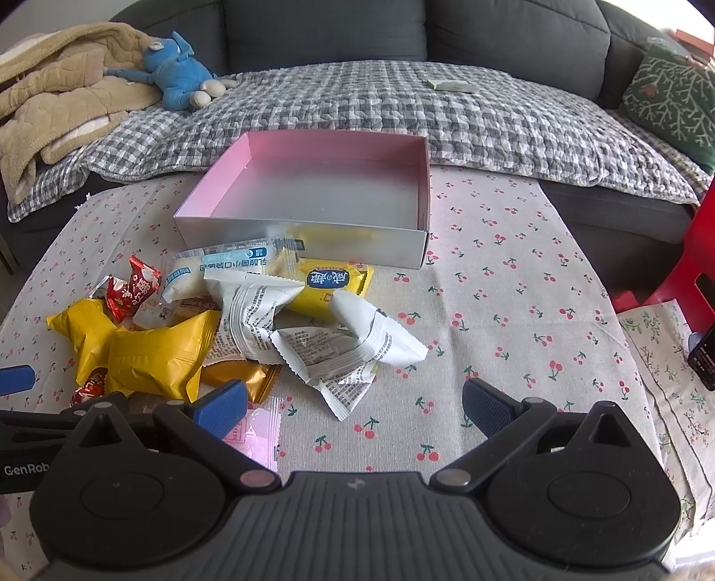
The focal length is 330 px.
the surface at (86, 346) range from camera ... 21.3 cm.
dist the surface at (336, 541) to the surface at (612, 134) ... 72.3 cm.
the surface at (336, 541) z-depth ... 4.1 cm.
spatial distance the surface at (128, 105) to the surface at (208, 270) ... 75.4 cm.
the surface at (612, 134) depth value ... 42.8 cm.
camera distance the surface at (128, 105) minus the surface at (98, 321) ... 35.5 cm.
the surface at (180, 52) range from camera ... 61.1 cm.
